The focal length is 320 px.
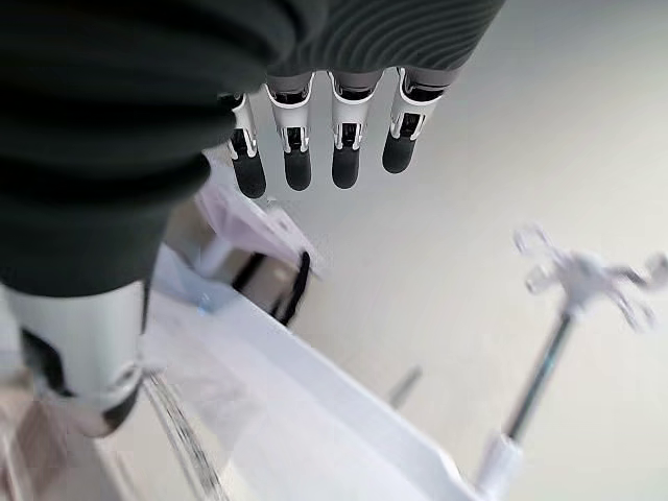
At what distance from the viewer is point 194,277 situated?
1.596 feet

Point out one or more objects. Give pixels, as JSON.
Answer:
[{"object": "IV stand", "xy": [585, 280]}]
